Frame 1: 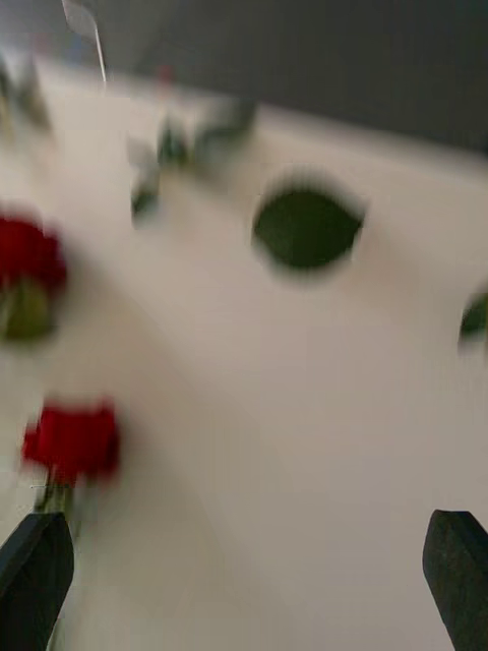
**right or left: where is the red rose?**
left

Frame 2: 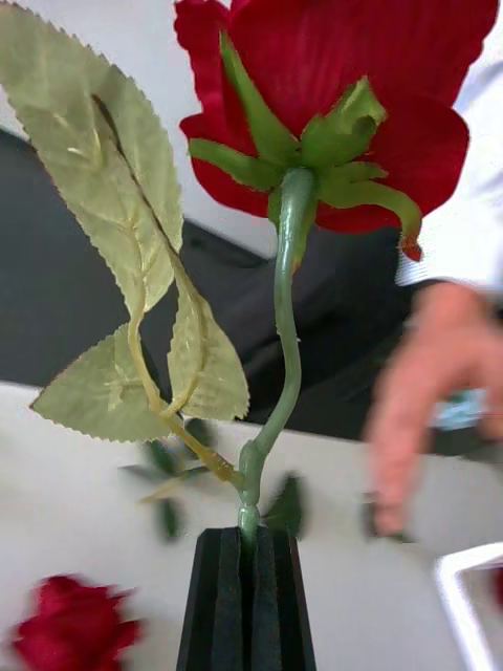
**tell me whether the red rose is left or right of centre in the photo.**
left

